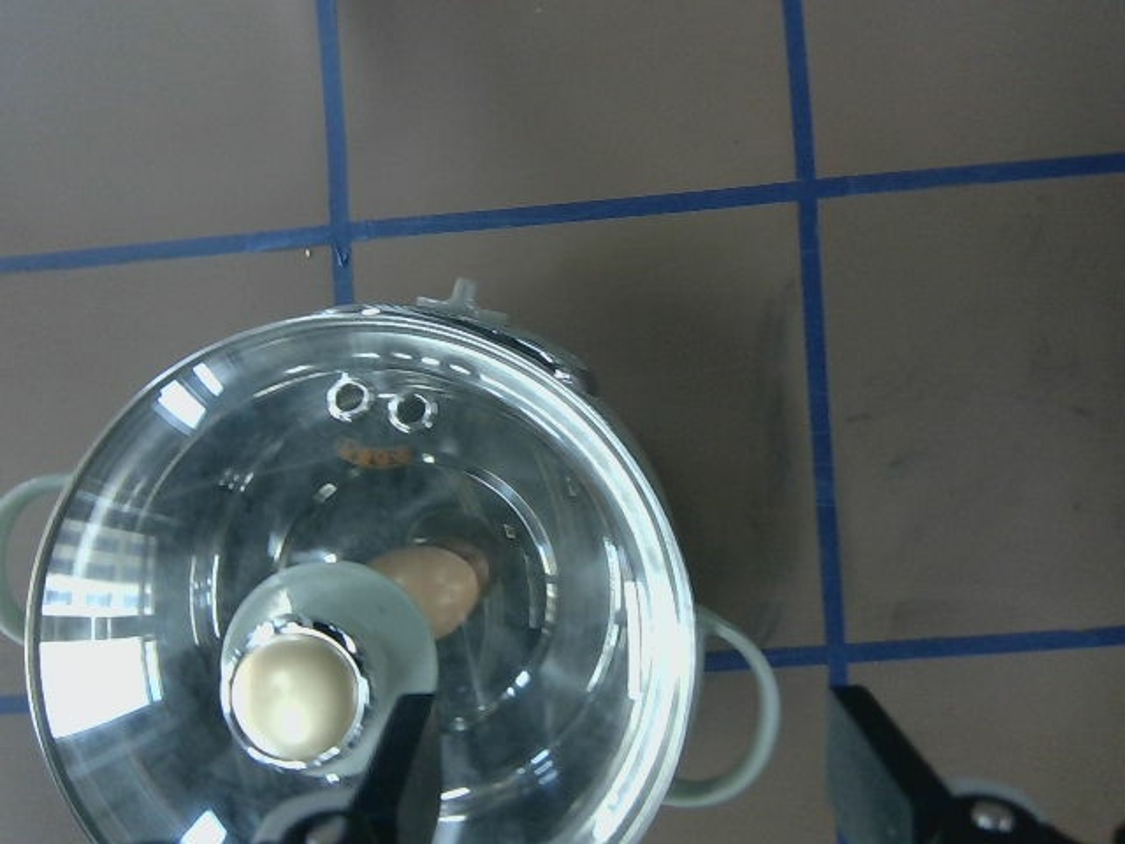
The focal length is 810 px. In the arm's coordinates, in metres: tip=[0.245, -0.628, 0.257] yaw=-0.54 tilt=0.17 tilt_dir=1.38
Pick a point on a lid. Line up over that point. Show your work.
Lid: at (357, 514)
Where the gripper would land: (624, 606)
Error right in the picture ≈ -0.122 m
Error up in the picture ≈ 0.033 m
Picture right, in the arm's axes = (cos(yaw), sin(yaw)) = (cos(-0.54), sin(-0.54)) = (0.858, -0.514)
Picture up, in the arm's axes = (-sin(yaw), cos(yaw)) = (0.514, 0.858)
Move = error right * picture right + error up * picture up = -0.122 * (0.858, -0.514) + 0.033 * (0.514, 0.858) = (-0.088, 0.091) m
Goal = tip + move = (0.245, -0.628) + (-0.088, 0.091) = (0.157, -0.537) m
Length of the move = sqrt((-0.088)^2 + 0.091^2) = 0.127 m
Lined up already (within 0.02 m)? 0.127 >= 0.02, so no
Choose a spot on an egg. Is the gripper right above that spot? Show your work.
Egg: at (435, 575)
Where the gripper would land: (624, 606)
Error right in the picture ≈ -0.080 m
Error up in the picture ≈ 0.008 m
Picture right, in the arm's axes = (cos(yaw), sin(yaw)) = (cos(-0.54), sin(-0.54)) = (0.858, -0.514)
Picture up, in the arm's axes = (-sin(yaw), cos(yaw)) = (0.514, 0.858)
Move = error right * picture right + error up * picture up = -0.080 * (0.858, -0.514) + 0.008 * (0.514, 0.858) = (-0.065, 0.048) m
Goal = tip + move = (0.245, -0.628) + (-0.065, 0.048) = (0.180, -0.580) m
Length of the move = sqrt((-0.065)^2 + 0.048^2) = 0.081 m
Lined up (within 0.02 m)? 0.081 >= 0.02, so no
